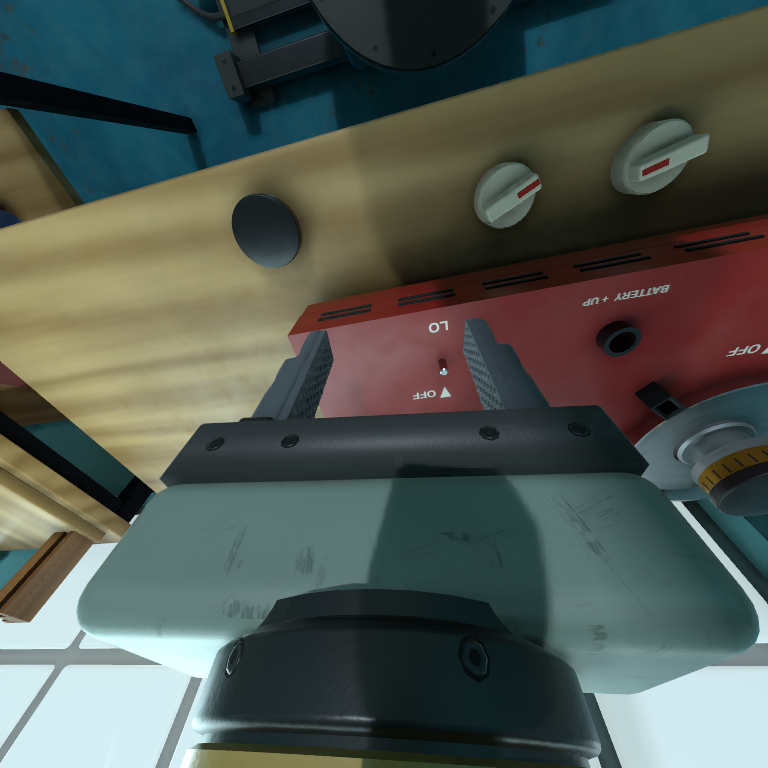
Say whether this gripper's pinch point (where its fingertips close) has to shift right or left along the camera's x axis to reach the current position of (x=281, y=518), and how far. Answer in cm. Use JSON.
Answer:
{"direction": "left", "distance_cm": 2.7}

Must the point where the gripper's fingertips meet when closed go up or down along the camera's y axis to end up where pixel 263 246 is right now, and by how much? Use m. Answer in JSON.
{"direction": "up", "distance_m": 0.080}

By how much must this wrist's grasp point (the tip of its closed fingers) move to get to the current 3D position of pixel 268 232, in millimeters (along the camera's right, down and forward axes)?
(-92, -88, 51)

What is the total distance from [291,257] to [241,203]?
4.6 centimetres

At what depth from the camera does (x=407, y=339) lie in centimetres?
20.2

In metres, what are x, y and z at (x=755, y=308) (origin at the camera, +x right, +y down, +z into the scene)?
(0.233, -0.047, 0.180)

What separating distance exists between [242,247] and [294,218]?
0.047 metres

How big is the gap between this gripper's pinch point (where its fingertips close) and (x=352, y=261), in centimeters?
11.3

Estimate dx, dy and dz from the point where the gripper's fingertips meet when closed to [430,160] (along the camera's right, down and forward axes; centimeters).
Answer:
(2.5, -12.9, 3.5)

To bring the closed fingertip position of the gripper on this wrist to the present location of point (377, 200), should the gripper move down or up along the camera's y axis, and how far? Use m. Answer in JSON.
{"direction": "up", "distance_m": 0.111}

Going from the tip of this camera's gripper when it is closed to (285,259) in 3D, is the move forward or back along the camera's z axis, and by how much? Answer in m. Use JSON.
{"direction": "forward", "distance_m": 0.063}

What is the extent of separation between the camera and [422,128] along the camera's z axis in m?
0.187

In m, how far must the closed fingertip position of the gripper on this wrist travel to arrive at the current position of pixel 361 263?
0.111

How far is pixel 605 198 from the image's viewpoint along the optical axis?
0.677 feet

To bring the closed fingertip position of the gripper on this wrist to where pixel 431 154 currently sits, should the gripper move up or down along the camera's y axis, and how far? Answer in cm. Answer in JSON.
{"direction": "up", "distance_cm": 13.1}

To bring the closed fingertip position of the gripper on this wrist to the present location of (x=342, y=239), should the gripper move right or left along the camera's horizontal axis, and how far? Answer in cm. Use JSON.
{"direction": "left", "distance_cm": 4.0}

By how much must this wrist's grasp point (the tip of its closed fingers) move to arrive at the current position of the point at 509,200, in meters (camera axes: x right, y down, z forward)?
(0.074, -0.094, 0.024)

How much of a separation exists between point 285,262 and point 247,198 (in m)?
0.046

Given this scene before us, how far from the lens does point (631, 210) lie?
210 millimetres

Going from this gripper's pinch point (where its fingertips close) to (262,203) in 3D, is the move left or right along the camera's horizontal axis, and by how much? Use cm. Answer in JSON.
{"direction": "left", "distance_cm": 9.2}
